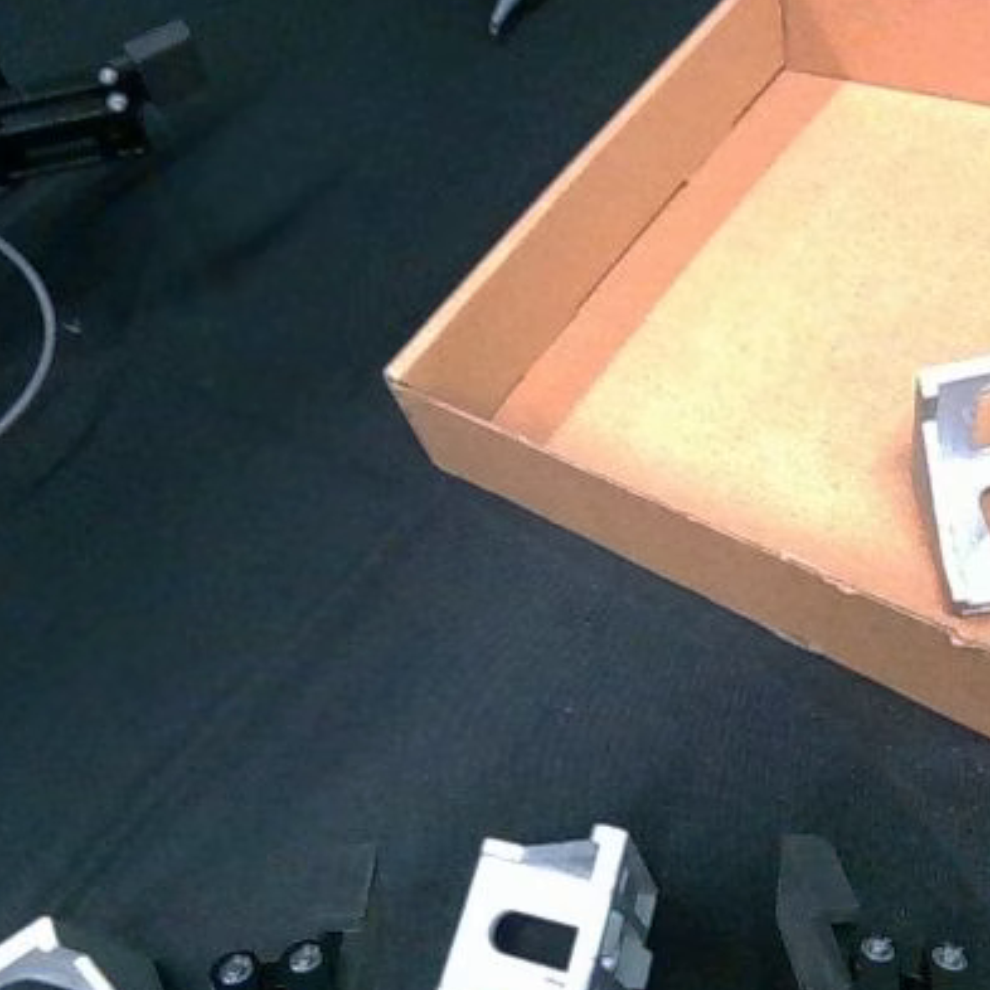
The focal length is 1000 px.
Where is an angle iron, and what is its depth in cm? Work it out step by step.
Pixel: (547, 935)
Endpoints: (465, 899), (654, 954)
Size in the image = sqrt((654 - 465)**2 + (954 - 899)**2) = 197 px
Physical size ~ 4.1 cm
Distance = focal length * physical size / size in the image = 1000 * 4.1 / 197 = 20.8 cm
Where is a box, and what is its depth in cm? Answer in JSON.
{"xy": [711, 527], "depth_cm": 21.3}
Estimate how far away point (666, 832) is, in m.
0.217
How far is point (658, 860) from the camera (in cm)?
21.4
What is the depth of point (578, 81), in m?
0.382
